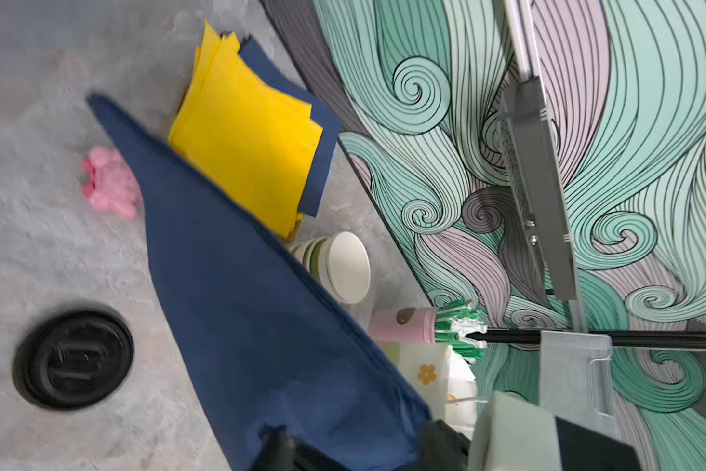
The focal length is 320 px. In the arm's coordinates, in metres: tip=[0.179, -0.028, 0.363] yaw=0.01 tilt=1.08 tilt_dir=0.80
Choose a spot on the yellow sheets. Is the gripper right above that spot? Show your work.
Yellow sheets: at (245, 146)
Spot straight below the gripper: (54, 368)
Offset right in the image ≈ 0.167 m
Offset up in the image ≈ 0.270 m
Image right, in the arm's axes = (cos(yaw), sin(yaw)) = (cos(0.01), sin(0.01)) = (1.000, 0.010)
Image up, in the arm's axes = (-sin(yaw), cos(yaw)) = (-0.010, 1.000)
Move = offset right × image right + offset up × image up = 0.167 × (1.000, 0.010) + 0.270 × (-0.010, 1.000) = (0.164, 0.272) m
New position = tip + move = (0.179, -0.028) + (0.164, 0.272) = (0.343, 0.244) m
Length of the move = √(0.164² + 0.272²) = 0.318 m
Lined up (within 0.02 m)? 0.318 ≥ 0.02, so no
